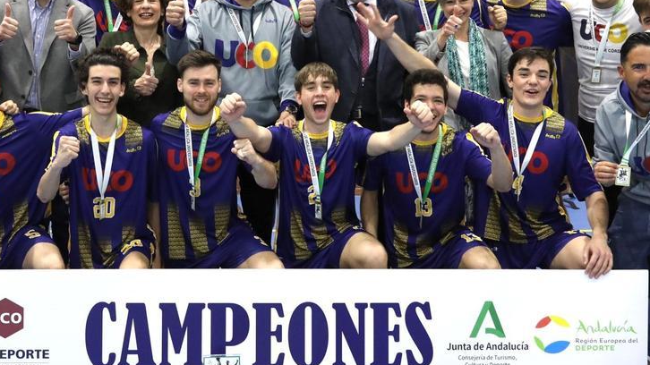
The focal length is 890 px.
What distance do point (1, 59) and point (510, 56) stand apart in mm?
2986

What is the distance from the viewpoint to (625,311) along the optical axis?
4336mm

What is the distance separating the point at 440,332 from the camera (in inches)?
169

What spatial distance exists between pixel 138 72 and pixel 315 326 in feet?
6.52

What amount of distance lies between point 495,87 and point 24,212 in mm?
2801

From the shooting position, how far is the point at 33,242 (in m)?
4.69

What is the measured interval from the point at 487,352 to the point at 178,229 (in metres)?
1.76

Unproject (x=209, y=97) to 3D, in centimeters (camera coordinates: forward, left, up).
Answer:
(474, 62, 46)

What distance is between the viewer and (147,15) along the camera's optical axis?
5.29 metres

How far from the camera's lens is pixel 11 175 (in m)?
4.74

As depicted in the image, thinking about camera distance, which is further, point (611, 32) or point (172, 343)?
point (611, 32)

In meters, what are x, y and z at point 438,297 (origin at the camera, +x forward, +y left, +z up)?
(4.27, -0.54, -0.54)

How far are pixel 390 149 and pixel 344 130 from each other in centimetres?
29

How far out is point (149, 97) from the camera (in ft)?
17.2

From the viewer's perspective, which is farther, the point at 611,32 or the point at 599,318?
the point at 611,32

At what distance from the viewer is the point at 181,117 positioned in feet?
15.8

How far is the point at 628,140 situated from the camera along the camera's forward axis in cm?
454

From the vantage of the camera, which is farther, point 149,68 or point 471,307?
point 149,68

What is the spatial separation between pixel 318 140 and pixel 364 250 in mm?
644

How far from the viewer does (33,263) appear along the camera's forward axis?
4606 millimetres

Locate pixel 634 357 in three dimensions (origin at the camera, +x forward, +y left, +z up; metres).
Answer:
(4.38, -1.49, -0.84)
